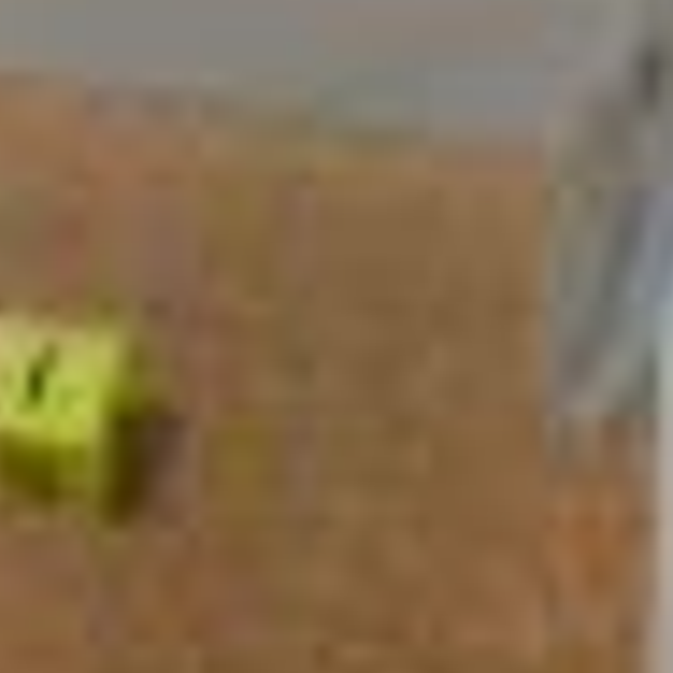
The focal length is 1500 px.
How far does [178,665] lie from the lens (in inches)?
14.27

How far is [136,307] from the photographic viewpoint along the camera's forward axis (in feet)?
1.390

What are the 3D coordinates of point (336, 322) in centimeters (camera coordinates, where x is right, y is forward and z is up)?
(0.0, 42.7, 0.4)

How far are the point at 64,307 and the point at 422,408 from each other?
10.4 cm

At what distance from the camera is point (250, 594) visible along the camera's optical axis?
37.5cm

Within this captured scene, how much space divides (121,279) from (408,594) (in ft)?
0.407

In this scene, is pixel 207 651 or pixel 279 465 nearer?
pixel 207 651

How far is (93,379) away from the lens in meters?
0.365

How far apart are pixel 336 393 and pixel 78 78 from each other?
0.470ft

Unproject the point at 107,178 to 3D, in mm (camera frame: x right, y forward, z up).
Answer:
(-69, 450, 48)

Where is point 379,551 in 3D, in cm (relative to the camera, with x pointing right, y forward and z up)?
(1.1, 38.6, -5.5)

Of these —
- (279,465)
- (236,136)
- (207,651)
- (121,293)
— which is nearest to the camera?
(207,651)

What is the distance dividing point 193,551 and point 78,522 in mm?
30

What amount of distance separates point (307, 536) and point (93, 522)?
5.5 centimetres

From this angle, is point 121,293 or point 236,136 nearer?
point 121,293

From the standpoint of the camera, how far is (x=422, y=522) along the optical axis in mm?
392

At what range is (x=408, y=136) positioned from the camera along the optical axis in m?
0.475

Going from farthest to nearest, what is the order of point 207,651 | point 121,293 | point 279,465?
point 121,293 > point 279,465 > point 207,651

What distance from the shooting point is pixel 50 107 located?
466 millimetres

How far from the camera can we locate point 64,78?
0.477m

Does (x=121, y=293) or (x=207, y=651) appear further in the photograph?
(x=121, y=293)

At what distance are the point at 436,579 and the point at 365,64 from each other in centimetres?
17.4

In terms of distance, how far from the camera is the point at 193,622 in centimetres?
36.9
